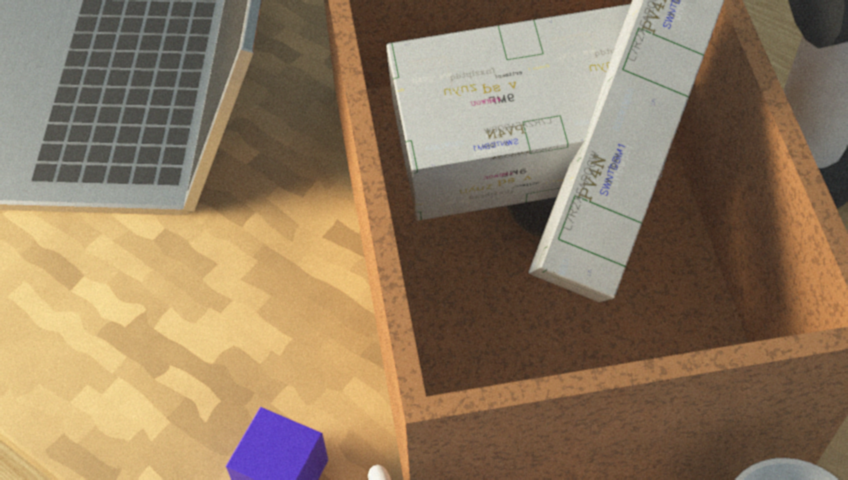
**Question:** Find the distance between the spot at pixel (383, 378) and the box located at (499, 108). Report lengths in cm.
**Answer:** Roughly 20.9 centimeters in a straight line.

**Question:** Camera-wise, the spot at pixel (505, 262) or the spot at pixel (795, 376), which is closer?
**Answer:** Should be the spot at pixel (795, 376).

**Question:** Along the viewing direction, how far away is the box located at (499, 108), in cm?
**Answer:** It's about 71.3 centimeters away.

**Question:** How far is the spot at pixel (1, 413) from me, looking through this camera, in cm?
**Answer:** Maybe 79.6 centimeters.

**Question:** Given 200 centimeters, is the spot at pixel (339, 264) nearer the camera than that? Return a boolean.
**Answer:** true

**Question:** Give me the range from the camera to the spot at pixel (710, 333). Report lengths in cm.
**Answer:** I'd estimate 81.6 centimeters.

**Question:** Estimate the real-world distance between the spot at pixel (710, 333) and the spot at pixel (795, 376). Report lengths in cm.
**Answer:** I'd say 17.9 centimeters.

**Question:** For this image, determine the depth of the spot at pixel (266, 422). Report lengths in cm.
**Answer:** Looks like 74.1 centimeters.

